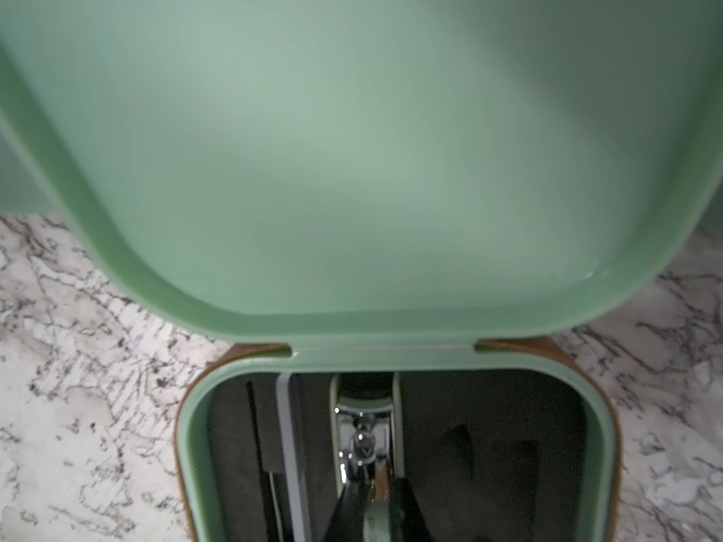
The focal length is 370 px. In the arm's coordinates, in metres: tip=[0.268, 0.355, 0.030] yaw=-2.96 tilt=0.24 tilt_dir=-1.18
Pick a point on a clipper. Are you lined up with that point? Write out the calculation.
Clipper: pixel (364, 443)
Spot straight below the gripper: (381, 502)
Offset right in the picture ≈ -0.004 m
Offset up in the picture ≈ 0.015 m
Picture right, in the arm's axes = (cos(yaw), sin(yaw)) = (cos(-2.96), sin(-2.96)) = (-0.984, -0.181)
Picture up, in the arm's axes = (-sin(yaw), cos(yaw)) = (0.181, -0.984)
Move = offset right × picture right + offset up × picture up = -0.004 × (-0.984, -0.181) + 0.015 × (0.181, -0.984) = (0.007, -0.014) m
Target = tip + move = (0.268, 0.355) + (0.007, -0.014) = (0.275, 0.341) m
Length of the move = √(0.007² + (-0.014)²) = 0.016 m
Lined up (within 0.02 m)? 0.016 < 0.02, so yes
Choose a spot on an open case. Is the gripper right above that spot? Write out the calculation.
Open case: pixel (200, 460)
Spot straight below the gripper: (381, 502)
Offset right in the picture ≈ -0.048 m
Offset up in the picture ≈ 0.009 m
Picture right, in the arm's axes = (cos(yaw), sin(yaw)) = (cos(-2.96), sin(-2.96)) = (-0.984, -0.181)
Picture up, in the arm's axes = (-sin(yaw), cos(yaw)) = (0.181, -0.984)
Move = offset right × picture right + offset up × picture up = -0.048 × (-0.984, -0.181) + 0.009 × (0.181, -0.984) = (0.049, 0.000) m
Target = tip + move = (0.268, 0.355) + (0.049, 0.000) = (0.317, 0.355) m
Length of the move = √(0.049² + 0.000²) = 0.049 m
Lined up (within 0.02 m)? 0.049 ≥ 0.02, so no
